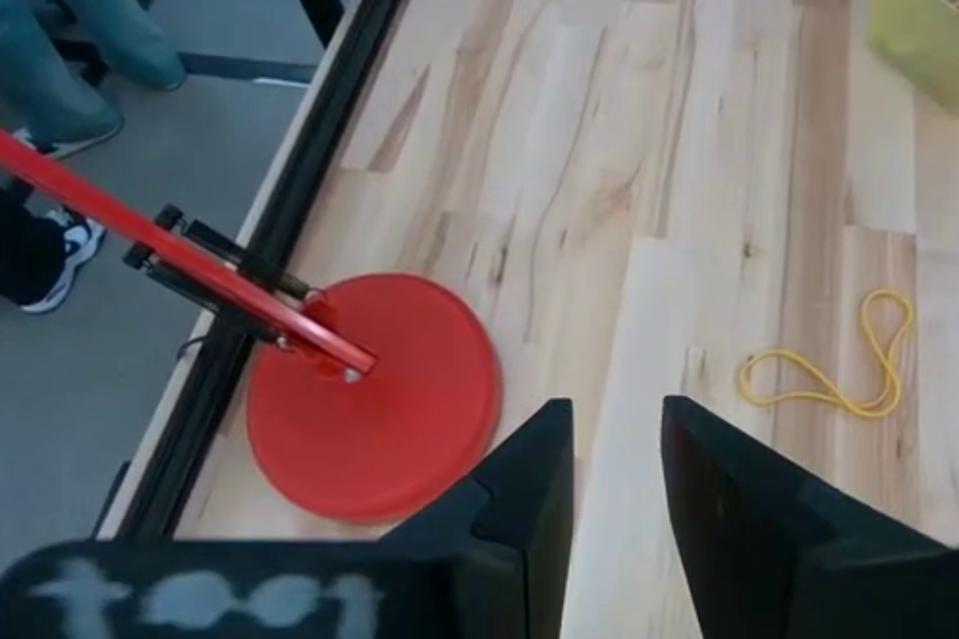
Which horizontal and vertical shift centers the end effector on the black frame rail at pixel (182, 448), in m? Round it.

left: 0.23, then down: 0.14

How far ahead of your fingertips is the black frame rail at pixel (182, 448), counting only the way the gripper faces, in m? Round it. Digits only.

0.21

